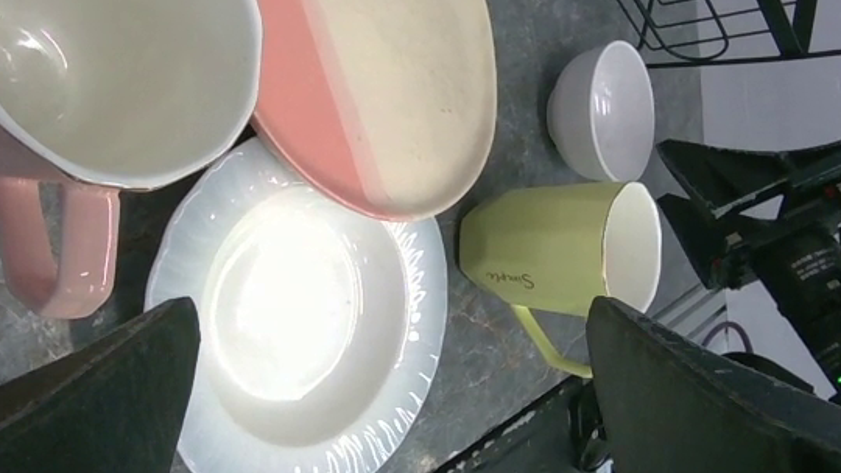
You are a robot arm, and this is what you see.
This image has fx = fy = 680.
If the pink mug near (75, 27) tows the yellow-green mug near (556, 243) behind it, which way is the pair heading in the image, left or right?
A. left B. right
A
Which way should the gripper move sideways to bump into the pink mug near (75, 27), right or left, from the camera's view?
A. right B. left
B
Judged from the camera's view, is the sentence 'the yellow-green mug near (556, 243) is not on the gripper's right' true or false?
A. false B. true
A
